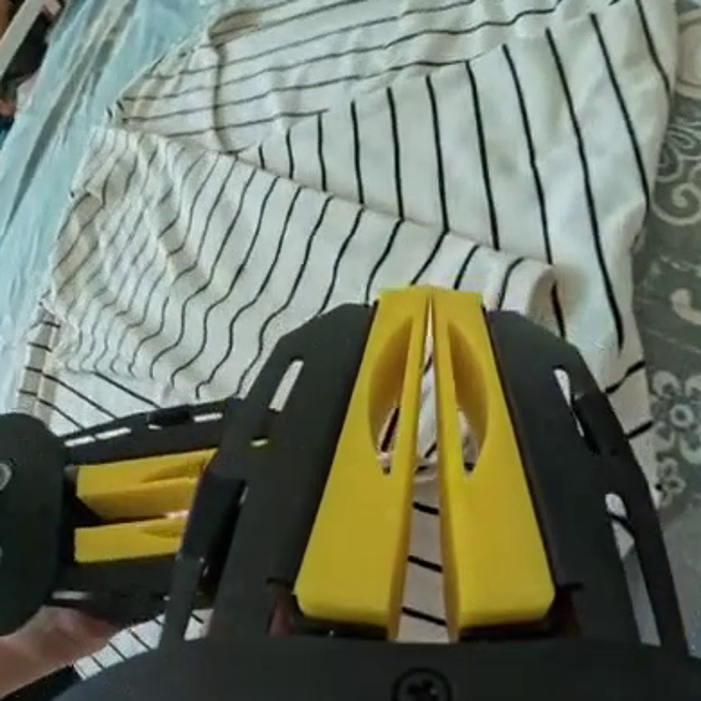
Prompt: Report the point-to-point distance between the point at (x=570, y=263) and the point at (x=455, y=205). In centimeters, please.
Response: 8.6 centimeters

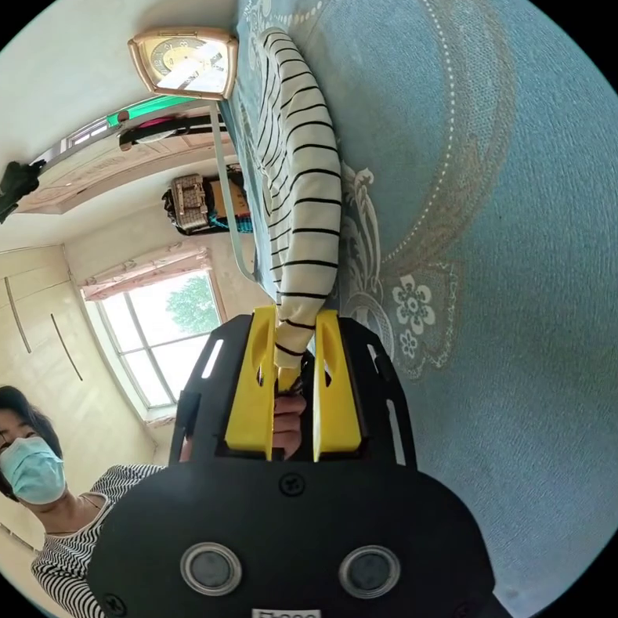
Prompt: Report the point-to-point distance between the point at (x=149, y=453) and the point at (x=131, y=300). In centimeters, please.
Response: 335.9 centimeters

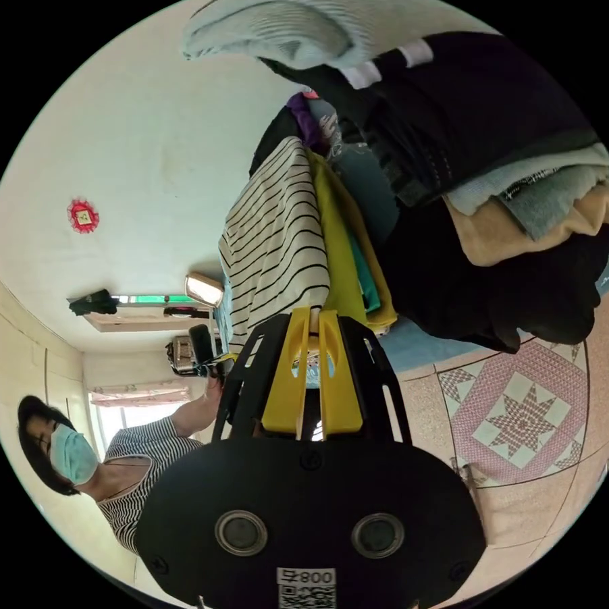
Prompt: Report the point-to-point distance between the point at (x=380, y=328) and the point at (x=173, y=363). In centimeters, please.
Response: 378.6 centimeters

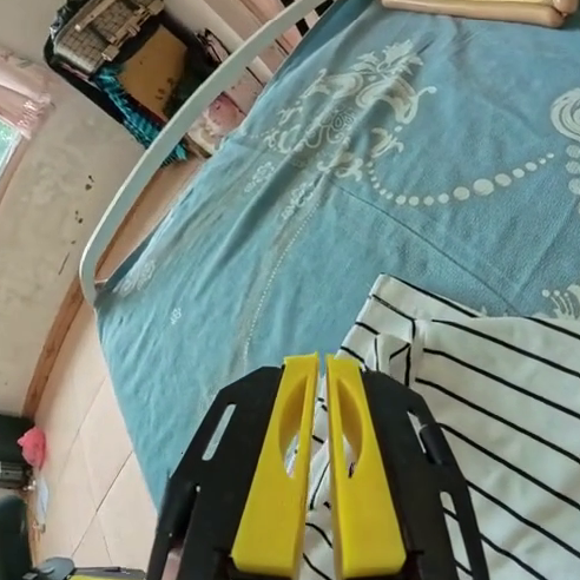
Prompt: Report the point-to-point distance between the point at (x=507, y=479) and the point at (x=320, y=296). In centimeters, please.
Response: 27.7 centimeters

